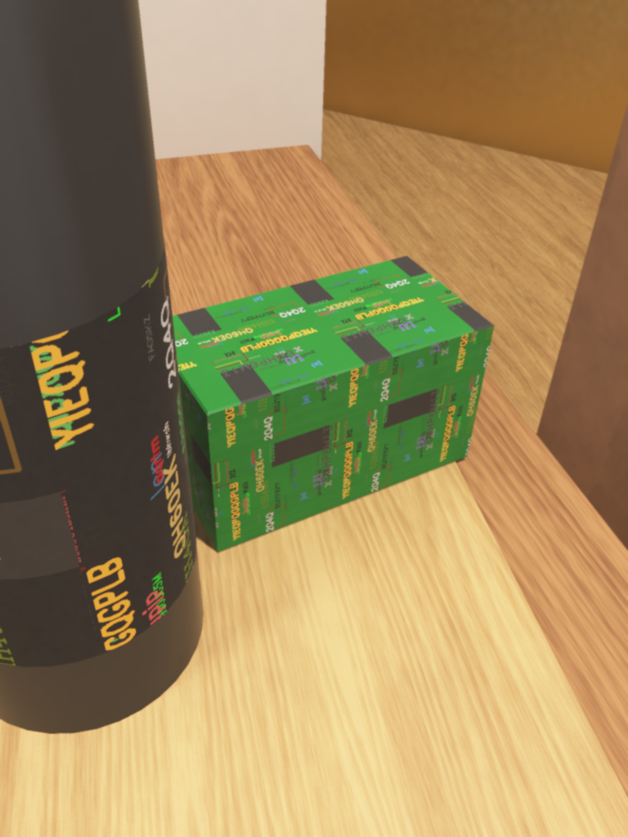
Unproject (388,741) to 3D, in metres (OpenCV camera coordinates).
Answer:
(0.025, 0.108, 0.266)

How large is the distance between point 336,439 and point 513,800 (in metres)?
0.142

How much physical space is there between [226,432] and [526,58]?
7.928 feet

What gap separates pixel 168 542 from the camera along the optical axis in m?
0.241

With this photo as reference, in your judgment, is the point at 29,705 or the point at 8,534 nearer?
the point at 8,534

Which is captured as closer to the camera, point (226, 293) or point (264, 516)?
point (264, 516)

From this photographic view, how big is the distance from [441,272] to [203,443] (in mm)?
1721

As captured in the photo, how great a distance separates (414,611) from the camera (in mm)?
306

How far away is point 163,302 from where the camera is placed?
203 millimetres

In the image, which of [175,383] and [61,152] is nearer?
[61,152]

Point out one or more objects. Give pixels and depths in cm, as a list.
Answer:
- box (325, 394): 30.1 cm

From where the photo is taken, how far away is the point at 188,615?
274mm

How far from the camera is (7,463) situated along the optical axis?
0.612 ft

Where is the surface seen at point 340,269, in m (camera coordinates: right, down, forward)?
(0.017, -0.095, 0.508)

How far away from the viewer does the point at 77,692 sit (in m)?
0.251

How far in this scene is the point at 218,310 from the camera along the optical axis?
1.075 feet

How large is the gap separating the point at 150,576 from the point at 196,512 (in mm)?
100

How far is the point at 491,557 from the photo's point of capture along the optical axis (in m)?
0.327
